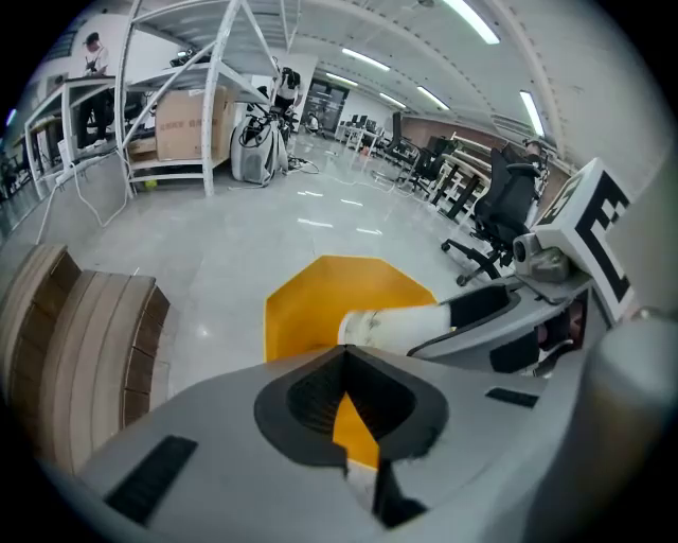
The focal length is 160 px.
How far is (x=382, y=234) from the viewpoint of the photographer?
0.93 metres

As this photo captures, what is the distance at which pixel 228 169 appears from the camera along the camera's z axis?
3.164ft

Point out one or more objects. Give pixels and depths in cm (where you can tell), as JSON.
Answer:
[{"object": "cup", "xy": [397, 327], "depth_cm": 12.8}, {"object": "bin", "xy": [319, 298]}]

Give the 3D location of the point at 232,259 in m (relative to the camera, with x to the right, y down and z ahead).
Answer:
(-0.370, -0.033, 0.484)

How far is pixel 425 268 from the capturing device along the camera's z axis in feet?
2.75

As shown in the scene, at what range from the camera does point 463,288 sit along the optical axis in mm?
843

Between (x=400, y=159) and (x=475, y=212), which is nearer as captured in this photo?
(x=475, y=212)

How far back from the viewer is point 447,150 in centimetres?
210.0

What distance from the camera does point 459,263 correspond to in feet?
3.55

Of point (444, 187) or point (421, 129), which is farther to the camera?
point (421, 129)

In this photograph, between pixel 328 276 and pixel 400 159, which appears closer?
pixel 328 276

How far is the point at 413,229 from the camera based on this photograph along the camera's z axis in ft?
3.91

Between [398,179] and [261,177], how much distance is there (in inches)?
102.65

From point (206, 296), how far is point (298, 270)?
29.9 cm

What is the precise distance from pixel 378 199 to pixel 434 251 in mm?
720

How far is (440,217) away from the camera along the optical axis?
1881 millimetres

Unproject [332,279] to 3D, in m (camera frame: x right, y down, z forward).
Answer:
(-0.013, 0.015, 0.225)

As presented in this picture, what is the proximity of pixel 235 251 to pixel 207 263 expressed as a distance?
10.7 cm
